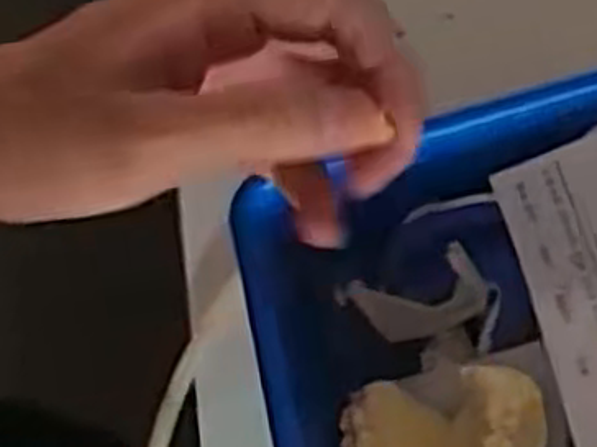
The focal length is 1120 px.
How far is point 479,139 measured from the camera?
1.094 ft

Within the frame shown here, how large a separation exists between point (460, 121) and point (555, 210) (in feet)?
0.13

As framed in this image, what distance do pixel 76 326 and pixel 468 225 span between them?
13.40 inches

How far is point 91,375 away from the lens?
639 millimetres

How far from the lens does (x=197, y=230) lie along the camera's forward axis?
44.4cm

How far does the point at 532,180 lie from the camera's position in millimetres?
338

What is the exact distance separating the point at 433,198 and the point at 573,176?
4.4cm

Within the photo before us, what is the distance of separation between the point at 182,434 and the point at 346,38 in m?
0.21

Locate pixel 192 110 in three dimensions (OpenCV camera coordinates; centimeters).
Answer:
(-2.5, -2.7, 27.3)

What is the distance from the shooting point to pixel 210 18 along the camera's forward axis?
28.3cm

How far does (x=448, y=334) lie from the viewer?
348 millimetres

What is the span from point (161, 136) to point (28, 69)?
0.04 meters

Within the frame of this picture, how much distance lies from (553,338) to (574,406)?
0.02 m

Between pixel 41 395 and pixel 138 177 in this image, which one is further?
pixel 41 395

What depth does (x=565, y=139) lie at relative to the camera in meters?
0.33

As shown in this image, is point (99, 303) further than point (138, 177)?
Yes

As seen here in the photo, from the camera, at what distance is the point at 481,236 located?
34.5 centimetres

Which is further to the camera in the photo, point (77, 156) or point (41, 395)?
point (41, 395)

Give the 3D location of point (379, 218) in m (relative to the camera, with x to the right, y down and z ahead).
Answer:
(0.025, -0.002, 0.351)

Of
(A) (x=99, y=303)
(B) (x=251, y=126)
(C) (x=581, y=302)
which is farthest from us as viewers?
(A) (x=99, y=303)

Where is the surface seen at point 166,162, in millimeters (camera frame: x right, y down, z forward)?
(-32, -15, 278)

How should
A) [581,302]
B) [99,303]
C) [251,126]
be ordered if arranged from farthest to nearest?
1. [99,303]
2. [581,302]
3. [251,126]

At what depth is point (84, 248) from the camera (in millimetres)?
625
